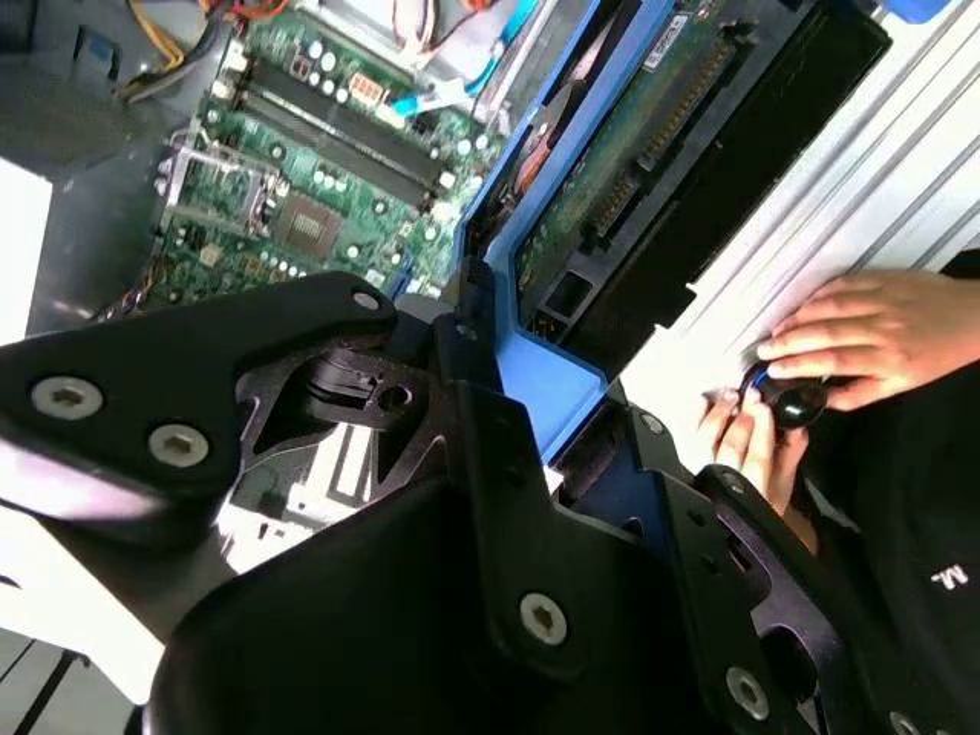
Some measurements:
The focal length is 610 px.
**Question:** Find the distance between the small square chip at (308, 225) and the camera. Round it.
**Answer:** The small square chip at (308, 225) sits about 43 cm away.

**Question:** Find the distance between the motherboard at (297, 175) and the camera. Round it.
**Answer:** The motherboard at (297, 175) sits about 41 cm away.

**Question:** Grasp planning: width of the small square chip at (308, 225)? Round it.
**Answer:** 4 cm or so.

